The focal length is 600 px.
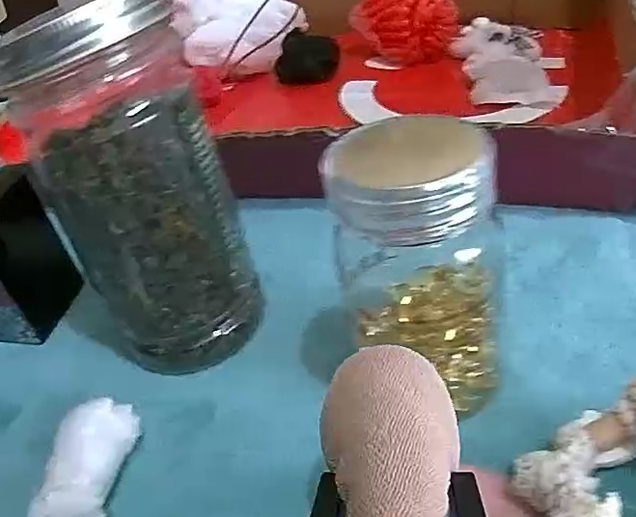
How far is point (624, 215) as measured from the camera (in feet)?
0.733

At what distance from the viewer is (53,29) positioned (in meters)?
0.136

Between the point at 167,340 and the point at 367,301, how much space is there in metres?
0.082

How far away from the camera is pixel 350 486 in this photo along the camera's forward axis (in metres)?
0.102

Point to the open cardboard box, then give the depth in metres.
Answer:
(437, 15), 0.366 metres

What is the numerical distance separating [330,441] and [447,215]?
5.4 centimetres

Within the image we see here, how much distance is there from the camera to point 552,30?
412 mm

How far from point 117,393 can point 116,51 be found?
121 millimetres

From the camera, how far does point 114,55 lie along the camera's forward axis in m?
0.147

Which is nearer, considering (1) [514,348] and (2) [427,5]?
(1) [514,348]

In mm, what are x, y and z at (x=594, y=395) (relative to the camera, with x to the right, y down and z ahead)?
(82, 39, 159)

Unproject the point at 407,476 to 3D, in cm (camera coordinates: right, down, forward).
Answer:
(1.5, 3.8, 9.7)

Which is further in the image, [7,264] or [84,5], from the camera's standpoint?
[7,264]

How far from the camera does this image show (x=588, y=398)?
15.9cm

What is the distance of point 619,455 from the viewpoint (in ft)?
0.435

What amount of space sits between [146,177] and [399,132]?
0.073m

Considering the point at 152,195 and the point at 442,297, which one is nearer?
the point at 442,297

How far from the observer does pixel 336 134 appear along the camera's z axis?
0.236m

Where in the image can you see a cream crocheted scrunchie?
[630, 488]
